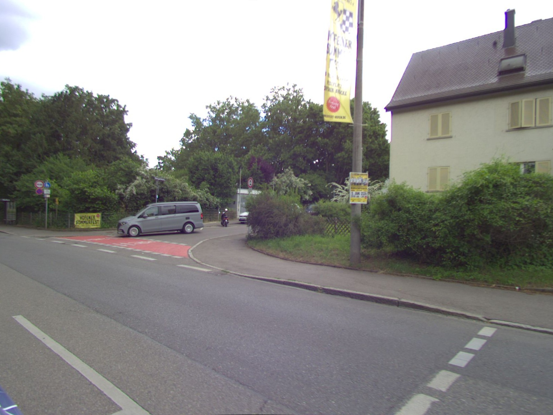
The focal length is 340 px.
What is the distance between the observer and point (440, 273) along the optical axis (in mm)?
8493

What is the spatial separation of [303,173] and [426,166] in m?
29.9

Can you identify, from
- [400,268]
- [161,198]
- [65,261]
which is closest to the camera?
[400,268]

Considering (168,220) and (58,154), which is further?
(58,154)

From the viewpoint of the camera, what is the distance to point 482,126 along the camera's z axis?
60.0ft

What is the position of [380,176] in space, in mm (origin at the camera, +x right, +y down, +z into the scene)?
(15244, -4454, 51932)

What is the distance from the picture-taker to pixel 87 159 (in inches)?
1304

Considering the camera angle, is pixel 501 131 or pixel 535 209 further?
pixel 501 131

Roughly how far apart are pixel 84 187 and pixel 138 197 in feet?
11.9

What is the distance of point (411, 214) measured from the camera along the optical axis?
9.30 m

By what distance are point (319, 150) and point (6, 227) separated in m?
40.8

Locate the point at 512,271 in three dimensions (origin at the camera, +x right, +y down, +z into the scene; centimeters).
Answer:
(517, 137, 792)

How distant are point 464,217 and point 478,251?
2.69 ft

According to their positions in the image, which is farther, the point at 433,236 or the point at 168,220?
the point at 168,220

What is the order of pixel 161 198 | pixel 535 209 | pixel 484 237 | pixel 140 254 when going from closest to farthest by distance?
pixel 535 209 < pixel 484 237 < pixel 140 254 < pixel 161 198

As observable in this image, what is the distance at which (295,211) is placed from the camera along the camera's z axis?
1480 cm

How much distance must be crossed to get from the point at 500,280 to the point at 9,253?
16156 mm

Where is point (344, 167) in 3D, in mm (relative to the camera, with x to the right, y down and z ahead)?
(9492, -5464, 49049)

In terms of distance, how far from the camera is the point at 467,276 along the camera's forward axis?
7989 millimetres

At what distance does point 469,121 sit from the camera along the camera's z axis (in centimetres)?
1863

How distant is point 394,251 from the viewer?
10362mm

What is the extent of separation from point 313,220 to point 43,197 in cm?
2255

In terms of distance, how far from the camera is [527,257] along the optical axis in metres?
7.92
